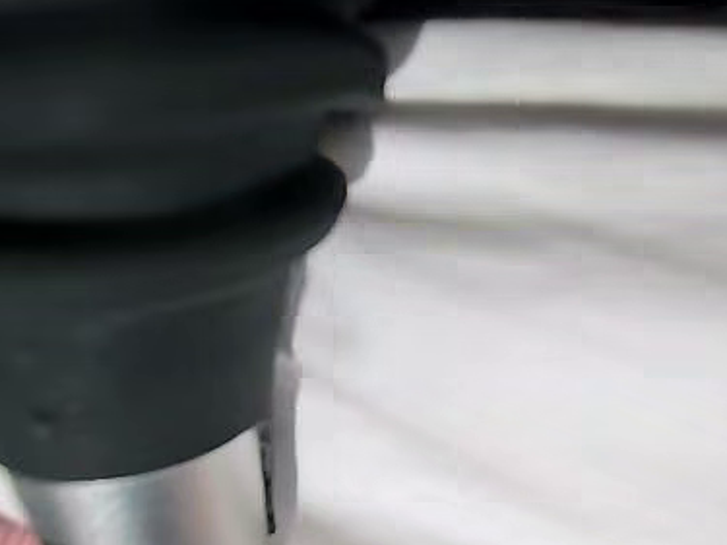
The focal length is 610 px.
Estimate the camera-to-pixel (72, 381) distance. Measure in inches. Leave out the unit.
5.2
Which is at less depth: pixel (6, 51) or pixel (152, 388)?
pixel (6, 51)
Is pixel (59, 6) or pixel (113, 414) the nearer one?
pixel (59, 6)
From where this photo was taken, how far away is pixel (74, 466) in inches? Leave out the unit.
5.7
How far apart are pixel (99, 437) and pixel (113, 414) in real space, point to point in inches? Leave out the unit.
0.3
